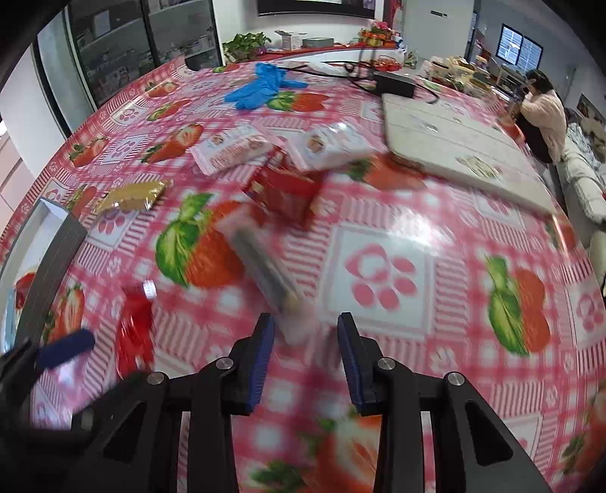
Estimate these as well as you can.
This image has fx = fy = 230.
* **true distance point (336, 340) to point (155, 220):** 6.9 in
* **nearest to cam (point (155, 220)|point (171, 289)):** point (171, 289)
* **point (197, 100) depth estimate:** 12.4 in
* **closest between point (465, 206) and point (339, 282):** point (339, 282)
* **point (336, 340) observed depth:** 4.9 in
* **measured depth of point (479, 347):** 4.5 in
* **point (171, 289) → point (339, 282) length:** 4.5 in
